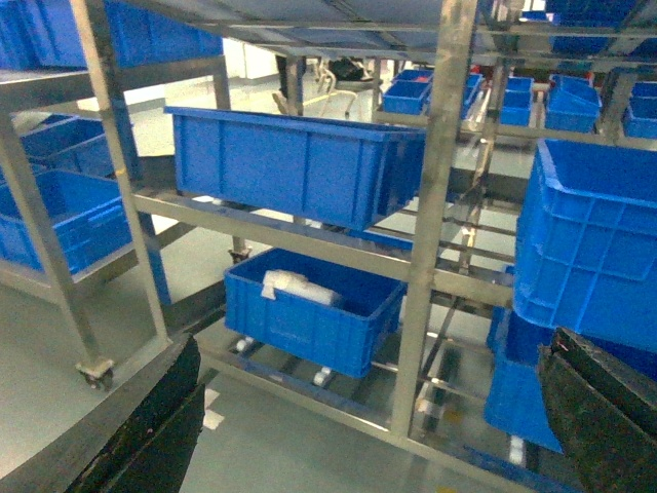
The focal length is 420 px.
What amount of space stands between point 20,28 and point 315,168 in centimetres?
101.0

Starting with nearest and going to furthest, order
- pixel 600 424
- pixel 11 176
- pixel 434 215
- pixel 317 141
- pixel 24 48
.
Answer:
pixel 600 424 < pixel 434 215 < pixel 317 141 < pixel 11 176 < pixel 24 48

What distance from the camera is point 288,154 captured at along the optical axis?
749 mm

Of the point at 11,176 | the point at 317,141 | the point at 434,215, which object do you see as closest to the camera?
the point at 434,215

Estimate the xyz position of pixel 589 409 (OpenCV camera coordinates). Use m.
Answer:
(0.051, 0.032, 0.085)

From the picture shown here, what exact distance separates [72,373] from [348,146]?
1156 mm

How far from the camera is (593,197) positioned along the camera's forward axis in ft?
1.32

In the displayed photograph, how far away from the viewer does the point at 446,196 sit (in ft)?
1.90

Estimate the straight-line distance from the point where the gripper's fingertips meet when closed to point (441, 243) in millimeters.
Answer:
547

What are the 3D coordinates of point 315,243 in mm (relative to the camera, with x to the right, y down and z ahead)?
(-42, -19, 718)

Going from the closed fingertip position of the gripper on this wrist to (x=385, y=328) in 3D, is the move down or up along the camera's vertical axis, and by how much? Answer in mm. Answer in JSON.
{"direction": "down", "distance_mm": 160}

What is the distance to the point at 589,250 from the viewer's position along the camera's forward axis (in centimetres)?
42.7

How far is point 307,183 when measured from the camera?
750mm

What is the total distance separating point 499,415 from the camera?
871mm

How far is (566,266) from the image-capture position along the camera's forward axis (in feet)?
1.46

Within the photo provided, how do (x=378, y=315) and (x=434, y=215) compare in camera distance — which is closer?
(x=434, y=215)

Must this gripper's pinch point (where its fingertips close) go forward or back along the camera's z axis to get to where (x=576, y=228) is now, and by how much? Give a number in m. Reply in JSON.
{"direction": "forward", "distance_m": 0.325}

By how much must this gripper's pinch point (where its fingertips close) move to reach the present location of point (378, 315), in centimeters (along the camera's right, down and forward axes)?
(7.9, 11.7, 86.2)

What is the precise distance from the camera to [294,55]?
132.0cm

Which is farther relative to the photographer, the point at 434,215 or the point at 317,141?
the point at 317,141

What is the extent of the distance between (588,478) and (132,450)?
8.7 cm

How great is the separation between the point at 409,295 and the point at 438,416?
0.70m

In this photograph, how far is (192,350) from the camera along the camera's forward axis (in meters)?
0.09

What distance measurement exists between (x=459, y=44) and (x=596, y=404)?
0.51m

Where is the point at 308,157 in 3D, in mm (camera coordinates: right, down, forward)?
(-56, -172, 733)

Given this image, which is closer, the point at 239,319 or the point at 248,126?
the point at 248,126

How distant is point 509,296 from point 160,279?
787 mm
